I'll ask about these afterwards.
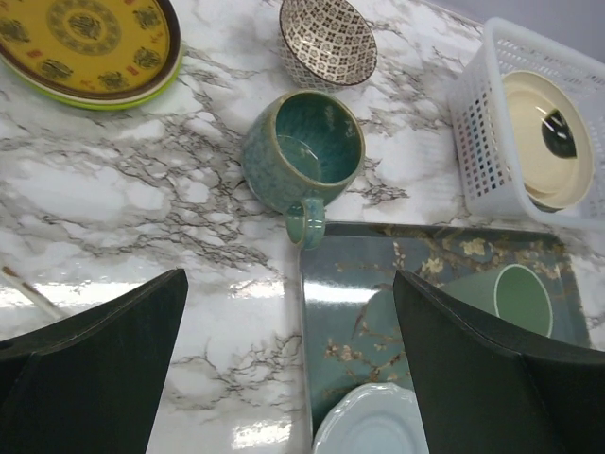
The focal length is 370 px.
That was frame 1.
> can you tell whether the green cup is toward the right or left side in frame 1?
Right.
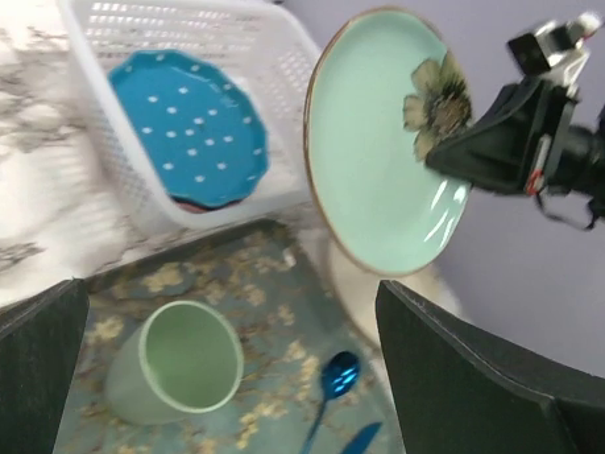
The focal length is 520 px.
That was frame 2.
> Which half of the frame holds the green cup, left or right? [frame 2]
Left.
